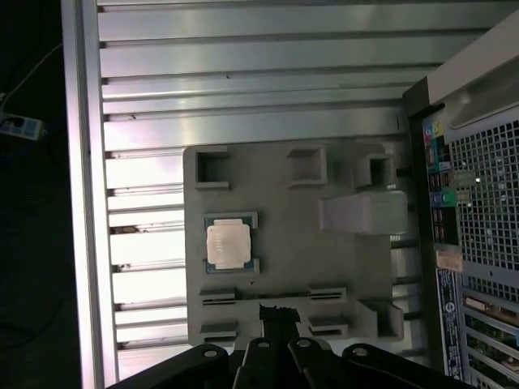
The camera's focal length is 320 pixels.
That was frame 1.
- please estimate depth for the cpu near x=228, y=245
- 31.8 centimeters
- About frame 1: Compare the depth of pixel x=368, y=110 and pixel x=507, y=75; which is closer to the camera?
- pixel x=507, y=75
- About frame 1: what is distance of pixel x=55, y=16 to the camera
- 114.8 centimeters
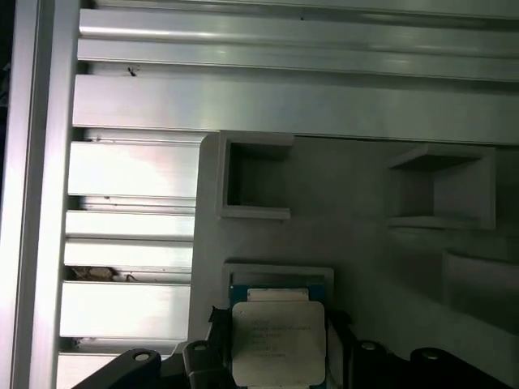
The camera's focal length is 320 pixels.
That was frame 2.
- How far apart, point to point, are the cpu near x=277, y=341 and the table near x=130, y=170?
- 12.2 centimeters
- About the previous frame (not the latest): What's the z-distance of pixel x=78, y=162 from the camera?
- 33.2 centimeters
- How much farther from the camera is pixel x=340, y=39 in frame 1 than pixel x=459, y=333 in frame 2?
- 17.7 centimeters
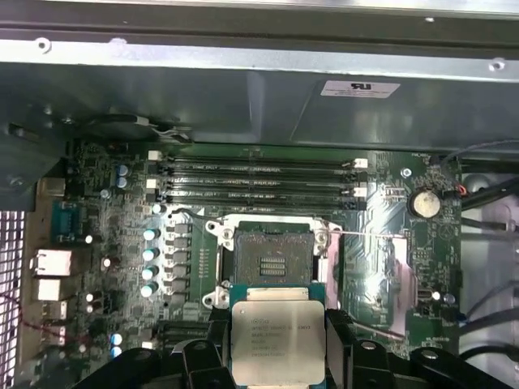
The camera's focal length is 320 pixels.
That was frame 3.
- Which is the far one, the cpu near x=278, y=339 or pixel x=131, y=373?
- the cpu near x=278, y=339
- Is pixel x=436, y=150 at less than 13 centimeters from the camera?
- no
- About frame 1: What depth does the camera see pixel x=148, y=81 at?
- 34.3 centimeters
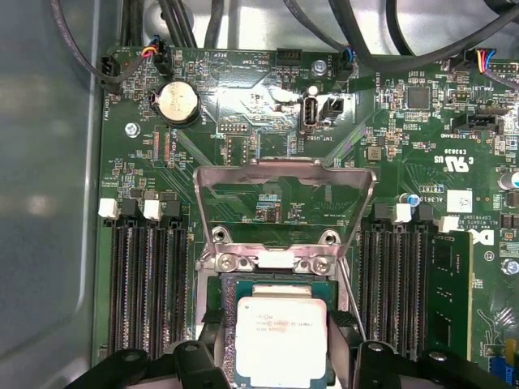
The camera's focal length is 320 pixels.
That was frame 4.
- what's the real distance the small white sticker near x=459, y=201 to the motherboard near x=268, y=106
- 11.2 centimeters
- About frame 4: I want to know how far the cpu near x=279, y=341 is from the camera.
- 14.7 centimeters
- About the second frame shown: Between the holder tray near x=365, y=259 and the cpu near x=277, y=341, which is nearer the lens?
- the cpu
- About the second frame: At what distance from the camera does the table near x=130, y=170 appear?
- 18.4 centimeters
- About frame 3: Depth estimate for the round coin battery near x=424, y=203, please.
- 23.9 centimeters
